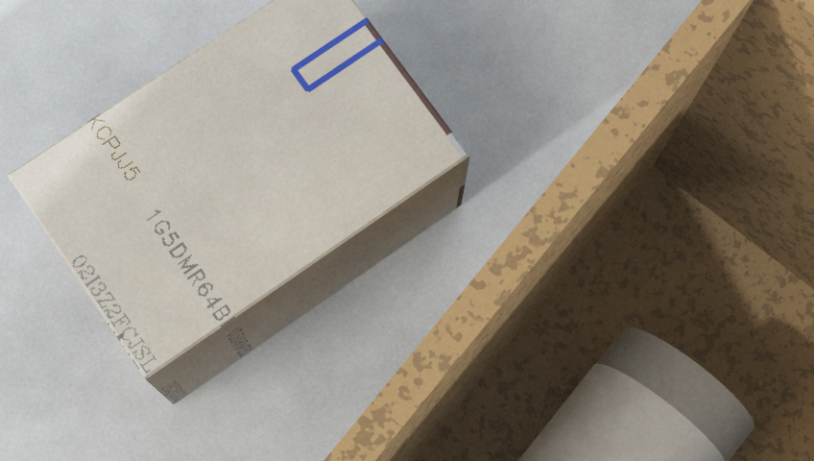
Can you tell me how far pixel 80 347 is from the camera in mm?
530

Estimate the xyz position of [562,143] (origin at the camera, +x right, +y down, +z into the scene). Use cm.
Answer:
(5.3, -3.0, 54.7)

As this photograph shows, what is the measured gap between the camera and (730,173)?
19.62 inches

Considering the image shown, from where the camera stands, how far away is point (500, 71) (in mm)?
553

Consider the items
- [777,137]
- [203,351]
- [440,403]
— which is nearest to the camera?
[440,403]

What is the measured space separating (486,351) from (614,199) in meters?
0.068

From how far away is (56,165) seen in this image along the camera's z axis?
0.478 meters

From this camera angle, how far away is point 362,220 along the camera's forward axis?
18.71 inches

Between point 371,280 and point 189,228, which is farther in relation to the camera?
point 371,280

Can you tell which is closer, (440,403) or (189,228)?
(440,403)

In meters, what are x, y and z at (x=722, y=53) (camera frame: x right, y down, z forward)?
(0.085, -0.048, 0.430)

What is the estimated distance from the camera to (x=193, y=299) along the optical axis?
0.469m

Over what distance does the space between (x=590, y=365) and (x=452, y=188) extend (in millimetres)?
76

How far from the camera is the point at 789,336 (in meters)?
0.530

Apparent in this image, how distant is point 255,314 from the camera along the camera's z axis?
1.586 feet

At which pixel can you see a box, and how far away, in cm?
(245, 186), 47.7 cm

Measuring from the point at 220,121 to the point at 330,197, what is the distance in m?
0.041

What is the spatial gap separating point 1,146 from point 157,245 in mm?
102
